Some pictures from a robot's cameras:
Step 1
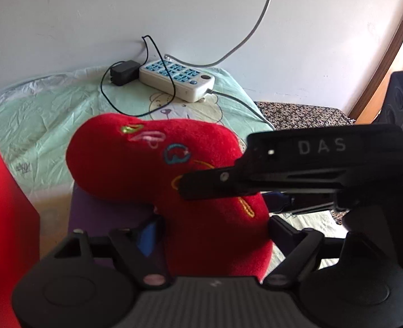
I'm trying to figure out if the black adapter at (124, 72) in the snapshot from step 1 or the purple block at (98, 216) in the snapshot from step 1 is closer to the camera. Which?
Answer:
The purple block.
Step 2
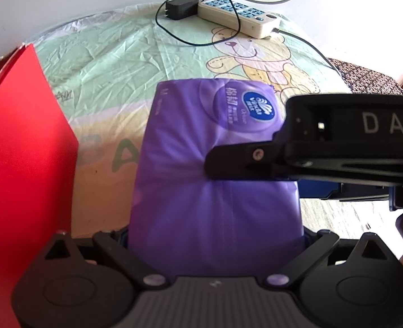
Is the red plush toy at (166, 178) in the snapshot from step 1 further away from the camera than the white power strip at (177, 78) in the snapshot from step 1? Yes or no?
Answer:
No.
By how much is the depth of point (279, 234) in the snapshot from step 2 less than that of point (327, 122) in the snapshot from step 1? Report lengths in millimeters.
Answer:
692 mm.
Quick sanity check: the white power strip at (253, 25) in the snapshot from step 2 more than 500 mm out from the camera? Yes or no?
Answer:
No.
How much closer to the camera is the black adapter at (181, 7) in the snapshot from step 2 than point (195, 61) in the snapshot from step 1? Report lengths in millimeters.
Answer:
207 mm.
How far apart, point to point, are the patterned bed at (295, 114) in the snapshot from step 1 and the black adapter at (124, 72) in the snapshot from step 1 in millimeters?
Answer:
638 mm.
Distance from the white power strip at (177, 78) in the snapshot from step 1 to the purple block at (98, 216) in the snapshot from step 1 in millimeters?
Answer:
341 mm.
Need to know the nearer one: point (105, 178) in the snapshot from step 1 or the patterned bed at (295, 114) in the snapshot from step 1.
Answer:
Point (105, 178) in the snapshot from step 1.
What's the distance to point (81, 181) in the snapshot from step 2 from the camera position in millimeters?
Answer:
183 mm.
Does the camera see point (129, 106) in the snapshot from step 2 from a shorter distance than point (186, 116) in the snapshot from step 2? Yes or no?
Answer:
No.
